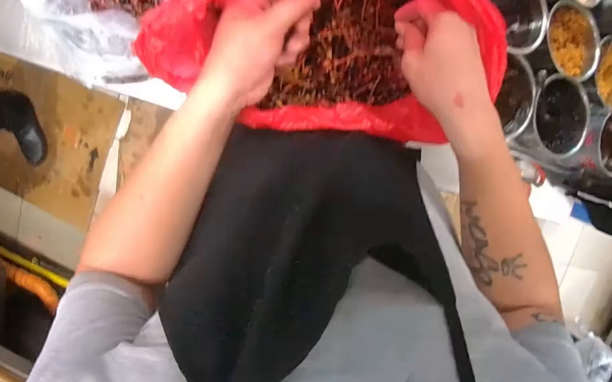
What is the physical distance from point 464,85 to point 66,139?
4.333 ft

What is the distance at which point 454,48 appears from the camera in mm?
326

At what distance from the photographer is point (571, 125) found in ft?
1.675

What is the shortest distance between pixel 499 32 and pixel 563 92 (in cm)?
24.3

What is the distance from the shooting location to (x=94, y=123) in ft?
3.964

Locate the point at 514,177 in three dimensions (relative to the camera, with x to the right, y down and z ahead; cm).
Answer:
(19.3, -0.6, 34.6)

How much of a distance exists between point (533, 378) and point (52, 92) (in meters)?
1.426

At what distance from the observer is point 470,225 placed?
1.223 ft

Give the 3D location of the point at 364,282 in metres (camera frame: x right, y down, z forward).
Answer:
(0.040, 0.063, 0.271)

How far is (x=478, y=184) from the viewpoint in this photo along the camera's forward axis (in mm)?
351

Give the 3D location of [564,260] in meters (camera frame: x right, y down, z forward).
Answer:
(1.265, 0.396, 1.709)

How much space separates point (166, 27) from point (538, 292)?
16.47 inches

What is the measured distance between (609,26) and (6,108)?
65.27 inches

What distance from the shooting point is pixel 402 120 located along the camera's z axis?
419mm

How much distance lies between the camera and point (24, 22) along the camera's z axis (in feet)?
1.436

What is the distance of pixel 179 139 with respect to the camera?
1.089 ft

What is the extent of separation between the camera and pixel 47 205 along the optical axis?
4.134 feet

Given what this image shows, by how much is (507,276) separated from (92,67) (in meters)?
0.502
